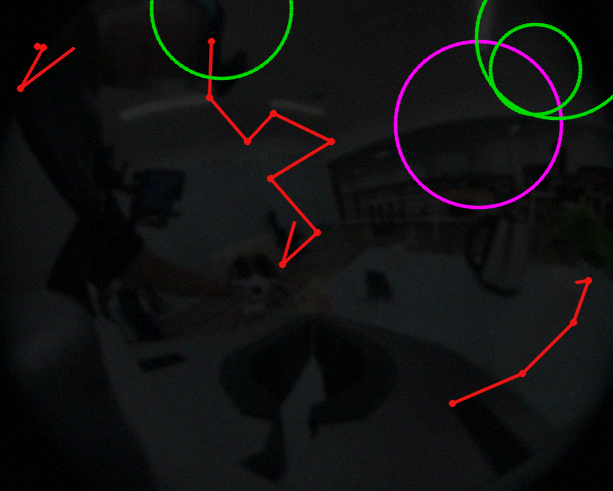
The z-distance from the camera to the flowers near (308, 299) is 0.3 m.
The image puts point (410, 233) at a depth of 2.6 m.
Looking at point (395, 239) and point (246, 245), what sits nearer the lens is point (246, 245).
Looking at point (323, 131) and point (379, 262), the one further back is point (323, 131).
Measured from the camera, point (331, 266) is 2.4 m away.
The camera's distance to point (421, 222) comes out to 3.0 m.
